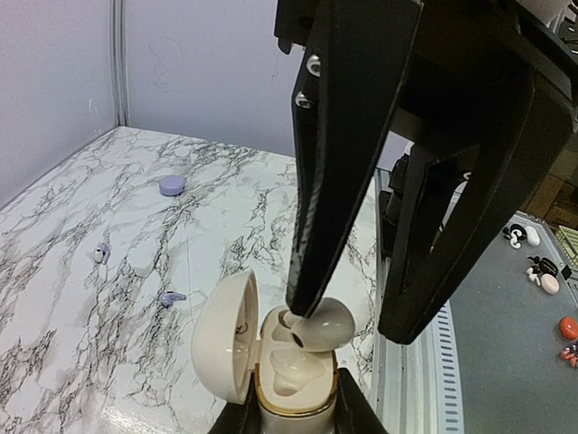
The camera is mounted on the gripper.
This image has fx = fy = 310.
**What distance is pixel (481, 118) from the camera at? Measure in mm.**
71 millimetres

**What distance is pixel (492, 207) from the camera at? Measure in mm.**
61 millimetres

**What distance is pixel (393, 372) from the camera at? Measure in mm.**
325 millimetres

